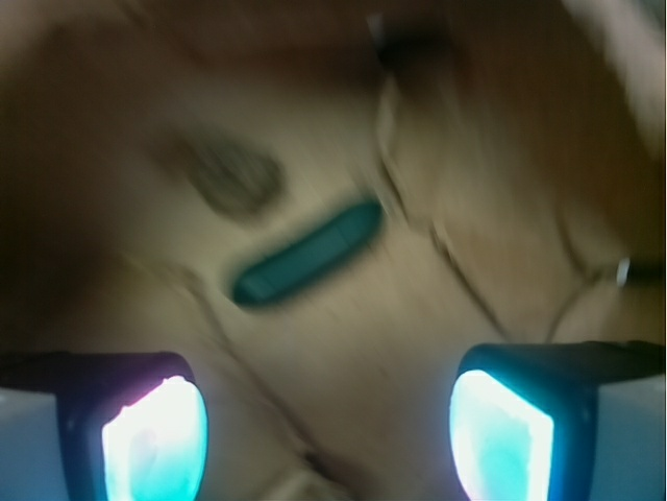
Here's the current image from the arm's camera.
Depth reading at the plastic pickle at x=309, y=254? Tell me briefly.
Somewhere near 6.0 in.
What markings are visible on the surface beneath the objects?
Dark, irregular crack-like lines
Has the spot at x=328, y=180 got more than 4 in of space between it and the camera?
Yes
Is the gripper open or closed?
The gripper is open.
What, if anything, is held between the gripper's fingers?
Nothing
